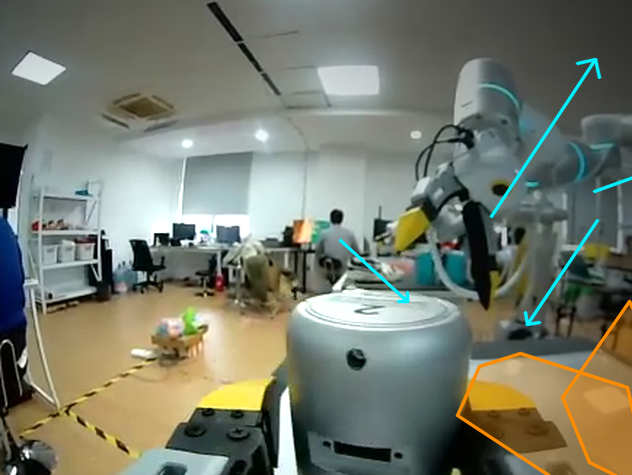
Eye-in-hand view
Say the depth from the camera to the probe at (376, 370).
6.0 cm
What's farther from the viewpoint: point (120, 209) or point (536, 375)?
Point (120, 209)
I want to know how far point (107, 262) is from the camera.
397.6 cm
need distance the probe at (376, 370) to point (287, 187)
509.6 cm
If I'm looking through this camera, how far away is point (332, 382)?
6.4 cm
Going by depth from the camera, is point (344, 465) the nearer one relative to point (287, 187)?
Yep
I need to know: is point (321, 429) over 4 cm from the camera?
Yep
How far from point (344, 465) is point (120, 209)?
544.6 cm
